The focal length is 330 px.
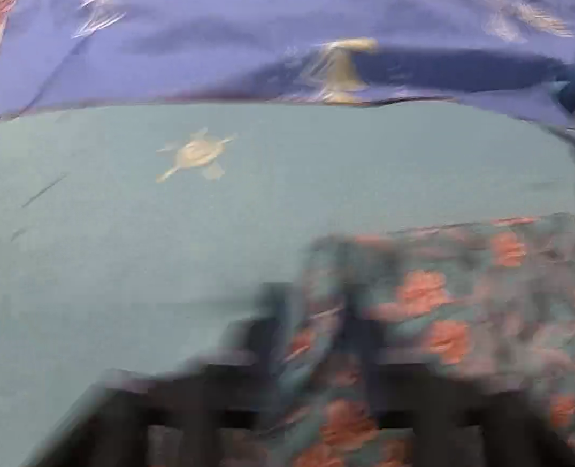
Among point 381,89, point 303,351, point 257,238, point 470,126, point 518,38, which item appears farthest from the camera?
point 518,38

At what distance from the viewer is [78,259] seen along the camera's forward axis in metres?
0.15

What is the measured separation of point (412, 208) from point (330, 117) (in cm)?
8.4

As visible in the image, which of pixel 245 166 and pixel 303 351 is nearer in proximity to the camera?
pixel 303 351

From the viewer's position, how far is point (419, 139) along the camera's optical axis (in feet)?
0.63

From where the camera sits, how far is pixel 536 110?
0.974 ft

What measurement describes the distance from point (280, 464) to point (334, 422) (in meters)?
0.03

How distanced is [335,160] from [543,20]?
0.61m

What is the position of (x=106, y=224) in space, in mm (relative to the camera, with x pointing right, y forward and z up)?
(-98, 158, 4)

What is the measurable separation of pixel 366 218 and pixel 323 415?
0.09 m

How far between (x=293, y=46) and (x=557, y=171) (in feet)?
0.87

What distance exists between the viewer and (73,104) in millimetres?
261

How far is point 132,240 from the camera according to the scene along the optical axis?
152 millimetres

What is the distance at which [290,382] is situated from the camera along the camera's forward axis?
11.3 centimetres

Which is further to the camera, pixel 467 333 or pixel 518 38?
pixel 518 38

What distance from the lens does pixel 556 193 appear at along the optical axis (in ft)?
0.56

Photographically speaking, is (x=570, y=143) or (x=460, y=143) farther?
(x=570, y=143)

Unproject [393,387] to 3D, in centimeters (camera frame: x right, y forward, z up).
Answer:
(2.7, 7.6, -4.1)

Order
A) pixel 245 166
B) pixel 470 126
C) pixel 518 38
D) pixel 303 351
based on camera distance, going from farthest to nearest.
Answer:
pixel 518 38 → pixel 470 126 → pixel 245 166 → pixel 303 351

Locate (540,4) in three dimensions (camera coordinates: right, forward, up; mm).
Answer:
(496, 381, 451)

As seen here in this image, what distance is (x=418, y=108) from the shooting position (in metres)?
0.23

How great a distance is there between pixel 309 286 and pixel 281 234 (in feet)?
0.09

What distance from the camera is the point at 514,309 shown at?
0.13 meters
